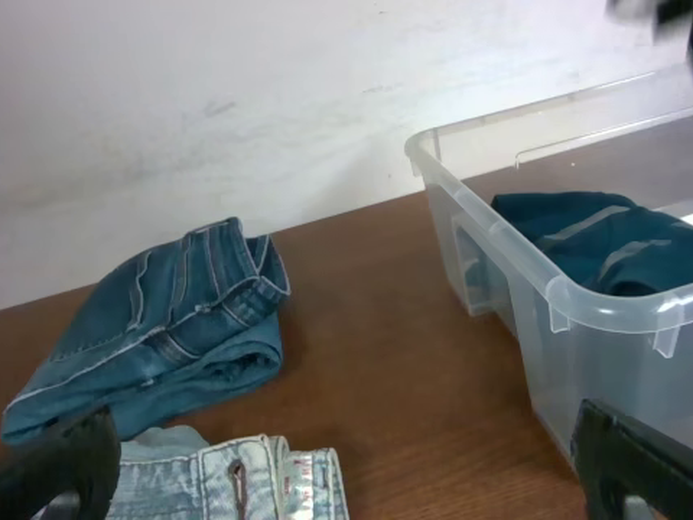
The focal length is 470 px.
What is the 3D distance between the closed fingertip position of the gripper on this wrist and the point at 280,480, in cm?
16.8

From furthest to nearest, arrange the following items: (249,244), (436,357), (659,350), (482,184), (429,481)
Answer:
(249,244) → (482,184) → (436,357) → (429,481) → (659,350)

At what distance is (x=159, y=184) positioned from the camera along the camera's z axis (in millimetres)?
580

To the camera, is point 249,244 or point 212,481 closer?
point 212,481

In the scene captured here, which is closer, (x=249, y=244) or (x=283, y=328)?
(x=283, y=328)

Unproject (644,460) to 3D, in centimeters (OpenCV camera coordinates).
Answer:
(4.7, 3.1, 7.2)

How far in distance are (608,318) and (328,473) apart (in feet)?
0.52

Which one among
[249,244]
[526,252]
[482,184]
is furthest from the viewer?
[249,244]

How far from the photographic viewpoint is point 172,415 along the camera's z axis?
1.165ft

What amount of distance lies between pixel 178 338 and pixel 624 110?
1.353ft

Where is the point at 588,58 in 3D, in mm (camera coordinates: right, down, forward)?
(313, -260, 599)

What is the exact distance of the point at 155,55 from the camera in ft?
1.70

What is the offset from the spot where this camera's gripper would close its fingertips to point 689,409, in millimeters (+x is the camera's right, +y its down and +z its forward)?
(153, 33, 110)

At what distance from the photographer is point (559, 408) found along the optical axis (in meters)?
0.25

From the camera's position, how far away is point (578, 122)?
393 mm

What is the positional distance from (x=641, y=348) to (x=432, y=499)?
14.5 cm

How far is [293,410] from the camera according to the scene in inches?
13.46

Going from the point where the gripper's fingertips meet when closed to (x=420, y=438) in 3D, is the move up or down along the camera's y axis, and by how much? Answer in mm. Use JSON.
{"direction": "down", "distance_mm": 79}

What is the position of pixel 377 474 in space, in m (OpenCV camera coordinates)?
(0.019, 0.129, 0.281)

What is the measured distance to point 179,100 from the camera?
54.2 centimetres

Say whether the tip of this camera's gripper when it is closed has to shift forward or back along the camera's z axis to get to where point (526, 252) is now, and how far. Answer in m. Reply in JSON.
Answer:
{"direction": "forward", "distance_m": 0.111}

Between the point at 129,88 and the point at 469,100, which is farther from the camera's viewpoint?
the point at 469,100

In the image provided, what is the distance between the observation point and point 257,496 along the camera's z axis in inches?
9.27

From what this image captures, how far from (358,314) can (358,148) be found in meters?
0.26

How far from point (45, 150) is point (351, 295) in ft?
1.31

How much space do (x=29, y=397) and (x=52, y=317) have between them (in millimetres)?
251

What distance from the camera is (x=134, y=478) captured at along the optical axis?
0.25 metres
